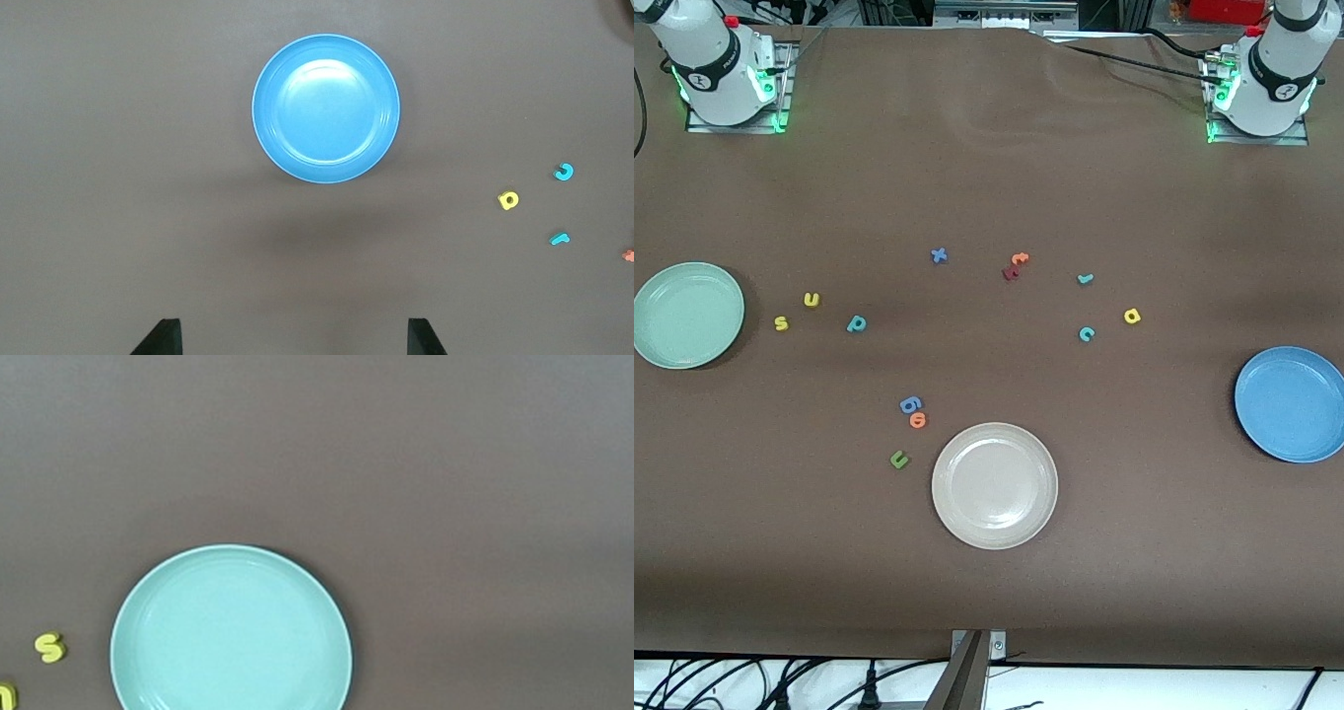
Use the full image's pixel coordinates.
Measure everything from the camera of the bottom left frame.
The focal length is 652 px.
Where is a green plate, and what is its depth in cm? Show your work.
Location: (234, 659)
Opposite edges: (110, 659), (353, 659)
Size in the image = 353 - 110 = 243 px
True size ≈ 20.0 cm
Distance from the camera = focal length × true size / size in the image = 652 × 20.0 / 243 = 53.7 cm
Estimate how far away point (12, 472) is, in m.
0.528
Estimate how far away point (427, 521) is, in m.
0.538
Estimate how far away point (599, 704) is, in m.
0.567
